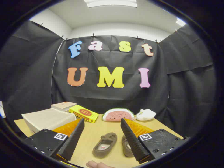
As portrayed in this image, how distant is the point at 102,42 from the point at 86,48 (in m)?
0.31

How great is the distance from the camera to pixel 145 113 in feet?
2.00

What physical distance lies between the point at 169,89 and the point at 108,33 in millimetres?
1560

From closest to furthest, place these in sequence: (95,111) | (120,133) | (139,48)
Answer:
(120,133) < (95,111) < (139,48)

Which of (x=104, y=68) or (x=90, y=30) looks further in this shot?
(x=90, y=30)

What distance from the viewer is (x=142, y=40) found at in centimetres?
109.1

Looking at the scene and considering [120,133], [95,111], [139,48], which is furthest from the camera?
[139,48]

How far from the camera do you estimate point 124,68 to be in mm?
1011

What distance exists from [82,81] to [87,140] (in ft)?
2.83

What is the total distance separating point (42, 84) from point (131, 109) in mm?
1384

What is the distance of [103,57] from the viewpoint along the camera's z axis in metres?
1.03

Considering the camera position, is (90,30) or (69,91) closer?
(69,91)

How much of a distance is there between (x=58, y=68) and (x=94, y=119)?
1.06m

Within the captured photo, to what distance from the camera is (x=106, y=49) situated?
3.438 feet

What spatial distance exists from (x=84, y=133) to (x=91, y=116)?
0.22m

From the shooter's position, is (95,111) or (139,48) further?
(139,48)

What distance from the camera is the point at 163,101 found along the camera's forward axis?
93.6cm

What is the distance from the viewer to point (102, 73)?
39.67 inches

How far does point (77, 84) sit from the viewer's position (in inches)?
39.21

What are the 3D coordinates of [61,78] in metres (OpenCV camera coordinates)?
(-0.796, -0.108, 0.981)

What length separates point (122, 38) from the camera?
3.535 feet

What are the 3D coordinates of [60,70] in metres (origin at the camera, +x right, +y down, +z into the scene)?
(-0.823, -0.251, 0.989)

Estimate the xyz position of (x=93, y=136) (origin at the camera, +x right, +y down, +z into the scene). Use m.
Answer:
(-0.111, 0.385, 0.356)
